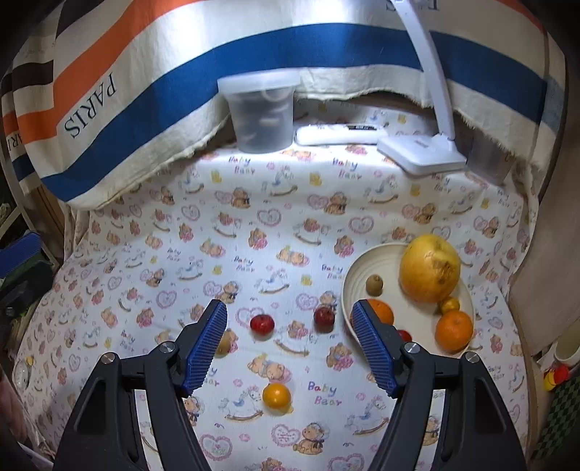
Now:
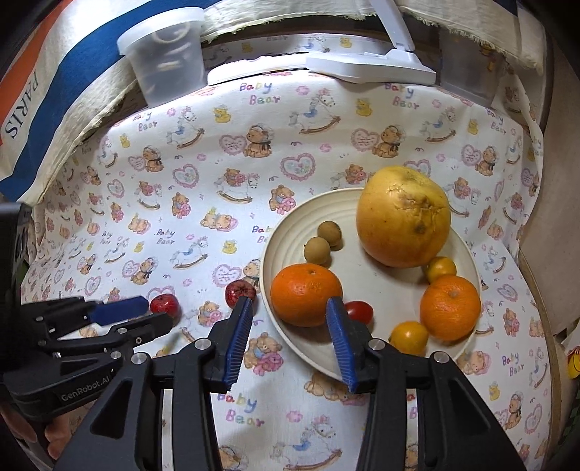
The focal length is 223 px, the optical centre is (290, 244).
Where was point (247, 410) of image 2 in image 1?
[329, 395]
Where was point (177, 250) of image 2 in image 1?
[260, 278]
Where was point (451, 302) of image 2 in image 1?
[455, 327]
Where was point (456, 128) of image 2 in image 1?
[473, 204]
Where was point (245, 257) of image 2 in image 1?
[320, 288]
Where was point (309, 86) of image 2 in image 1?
[382, 171]
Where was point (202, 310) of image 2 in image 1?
[290, 327]
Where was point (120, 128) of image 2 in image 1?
[212, 164]
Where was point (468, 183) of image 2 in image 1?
[475, 243]
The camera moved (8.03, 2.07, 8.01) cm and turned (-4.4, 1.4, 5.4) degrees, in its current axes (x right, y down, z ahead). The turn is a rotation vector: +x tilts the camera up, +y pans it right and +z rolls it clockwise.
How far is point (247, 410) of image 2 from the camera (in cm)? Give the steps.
In image 1: (329, 395)
Lens distortion: too large to triangulate
Estimated depth ≈ 12.2 cm
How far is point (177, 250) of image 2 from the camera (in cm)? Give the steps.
In image 1: (260, 278)
Lens distortion: too large to triangulate
Estimated depth ≈ 22.8 cm
